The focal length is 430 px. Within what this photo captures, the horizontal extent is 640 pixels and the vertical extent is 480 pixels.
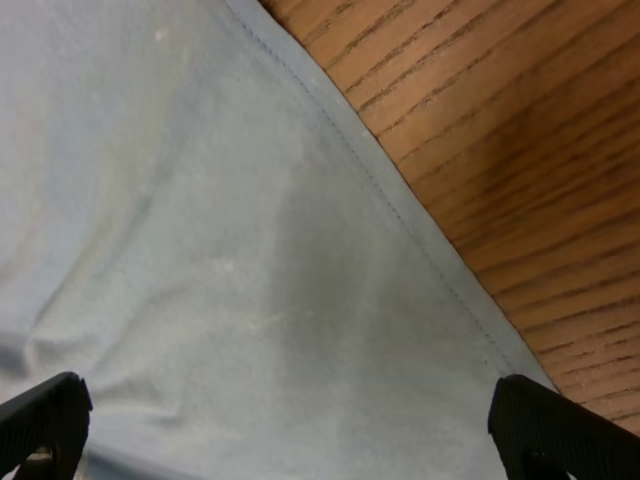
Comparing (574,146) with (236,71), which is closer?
(574,146)

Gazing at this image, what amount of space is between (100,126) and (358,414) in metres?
0.17

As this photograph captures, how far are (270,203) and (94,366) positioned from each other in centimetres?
14.0

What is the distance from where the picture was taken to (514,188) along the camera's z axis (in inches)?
5.81

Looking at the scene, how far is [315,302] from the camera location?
180 millimetres

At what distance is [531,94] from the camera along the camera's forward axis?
5.45 inches

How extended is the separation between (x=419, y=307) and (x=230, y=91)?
0.11m

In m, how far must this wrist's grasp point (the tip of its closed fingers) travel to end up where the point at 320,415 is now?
0.11

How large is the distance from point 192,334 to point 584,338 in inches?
6.27

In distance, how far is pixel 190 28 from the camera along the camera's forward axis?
0.528 feet

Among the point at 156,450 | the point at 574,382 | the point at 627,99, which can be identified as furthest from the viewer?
the point at 156,450

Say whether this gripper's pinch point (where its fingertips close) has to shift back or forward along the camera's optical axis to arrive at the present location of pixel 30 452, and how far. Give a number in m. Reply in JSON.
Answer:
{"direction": "back", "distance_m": 0.023}

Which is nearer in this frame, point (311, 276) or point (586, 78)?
point (586, 78)

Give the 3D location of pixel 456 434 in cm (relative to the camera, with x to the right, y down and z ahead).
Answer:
(5.5, 7.9, 17.9)

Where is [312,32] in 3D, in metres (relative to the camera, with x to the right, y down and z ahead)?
(-0.003, -0.072, 0.150)

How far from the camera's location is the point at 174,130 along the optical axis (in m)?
0.17

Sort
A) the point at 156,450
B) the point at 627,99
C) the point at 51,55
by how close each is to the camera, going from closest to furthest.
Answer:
the point at 627,99, the point at 51,55, the point at 156,450

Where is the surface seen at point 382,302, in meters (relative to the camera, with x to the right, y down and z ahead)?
(0.024, 0.024, 0.172)

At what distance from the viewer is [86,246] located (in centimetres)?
20.5

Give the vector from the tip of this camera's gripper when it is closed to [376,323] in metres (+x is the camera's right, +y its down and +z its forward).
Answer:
(0.029, -0.001, 0.080)

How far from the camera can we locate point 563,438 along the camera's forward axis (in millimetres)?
75

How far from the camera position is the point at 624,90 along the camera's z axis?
132mm

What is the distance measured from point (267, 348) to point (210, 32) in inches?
5.21

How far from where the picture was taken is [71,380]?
87mm

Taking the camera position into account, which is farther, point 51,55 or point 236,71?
point 51,55

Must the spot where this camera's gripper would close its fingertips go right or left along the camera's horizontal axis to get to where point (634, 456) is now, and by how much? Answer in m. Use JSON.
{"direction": "right", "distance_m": 0.050}

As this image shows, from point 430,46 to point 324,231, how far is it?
74mm
